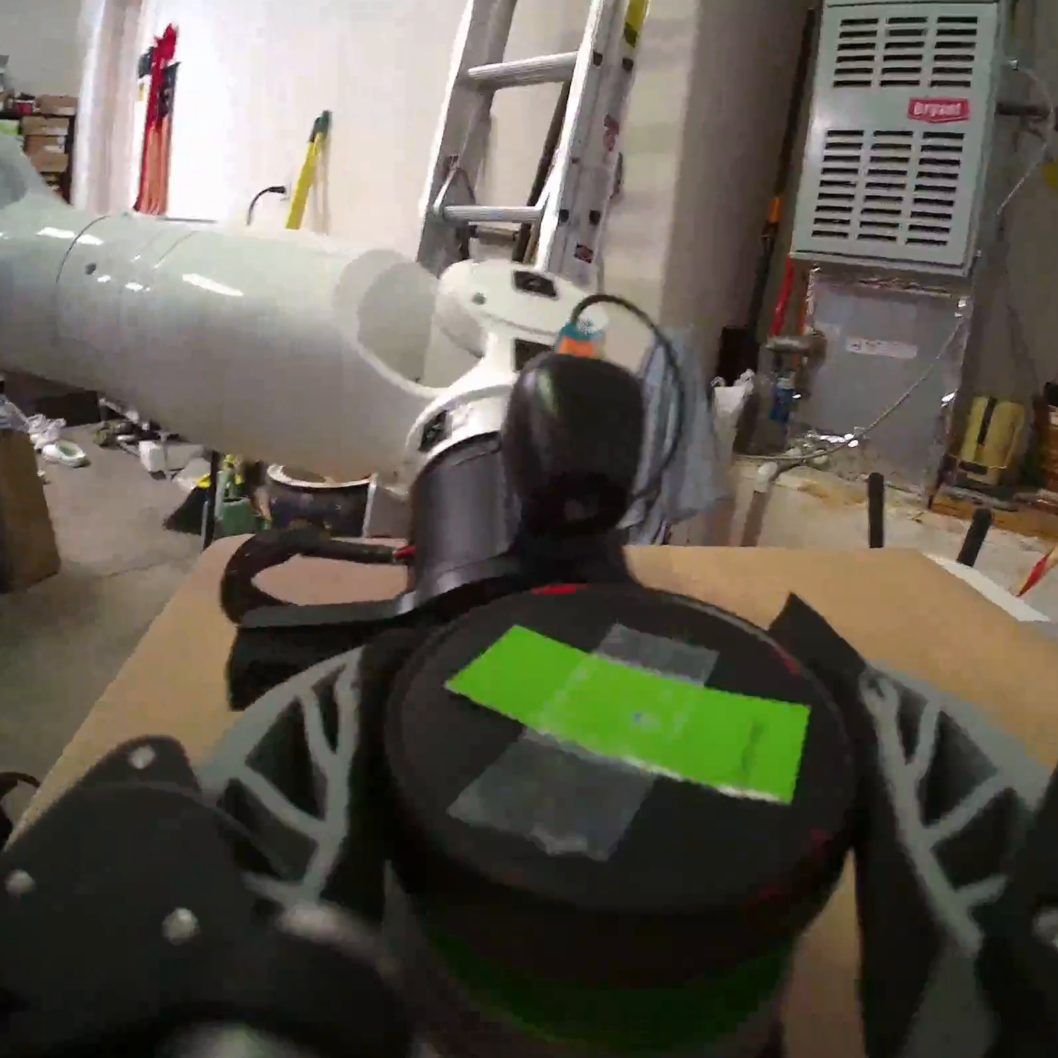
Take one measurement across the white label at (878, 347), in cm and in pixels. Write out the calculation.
Physical size ≈ 15.8 cm
Endpoints: (845, 343), (917, 353)
Size in pixels = √((917 − 845)² + (353 − 343)²) = 73 px
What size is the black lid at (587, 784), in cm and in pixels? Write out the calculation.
Physical size ≈ 5.9 cm
Endpoints: (389, 790), (854, 778)
Size in pixels = √((854 − 389)² + (790 − 778)²) = 465 px
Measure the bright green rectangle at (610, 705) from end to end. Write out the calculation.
Physical size ≈ 5.0 cm
Endpoints: (466, 665), (800, 758)
Size in pixels = √((800 − 466)² + (758 − 665)²) = 347 px
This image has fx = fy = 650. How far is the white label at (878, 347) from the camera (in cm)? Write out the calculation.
Depth = focal length × physical size / size in pixels = 650 × 15.8 / 73 = 140.7 cm
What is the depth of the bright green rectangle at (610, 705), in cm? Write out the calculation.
Depth = focal length × physical size / size in pixels = 650 × 5.0 / 347 = 9.4 cm
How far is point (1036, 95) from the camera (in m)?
1.12
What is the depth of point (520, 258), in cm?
166.2
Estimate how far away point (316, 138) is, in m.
2.03
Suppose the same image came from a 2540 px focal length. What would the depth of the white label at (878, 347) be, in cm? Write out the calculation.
Depth = focal length × physical size / size in pixels = 2540 × 15.8 / 73 = 549.8 cm
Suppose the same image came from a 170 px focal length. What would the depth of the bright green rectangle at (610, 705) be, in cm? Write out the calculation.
Depth = focal length × physical size / size in pixels = 170 × 5.0 / 347 = 2.4 cm
